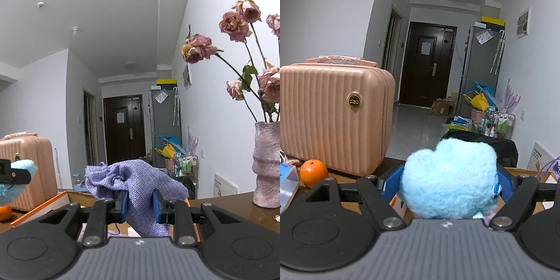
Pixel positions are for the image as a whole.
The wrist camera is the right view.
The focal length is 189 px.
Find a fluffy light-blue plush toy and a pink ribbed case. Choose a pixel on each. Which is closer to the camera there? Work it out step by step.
Fluffy light-blue plush toy: at (449, 179), depth ≈ 11.8 cm
Pink ribbed case: at (333, 116), depth ≈ 32.7 cm
Comparison: 11.8 < 32.7
Closer to the camera: fluffy light-blue plush toy
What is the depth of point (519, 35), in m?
2.04
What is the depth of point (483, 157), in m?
0.14
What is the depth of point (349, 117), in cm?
32.9
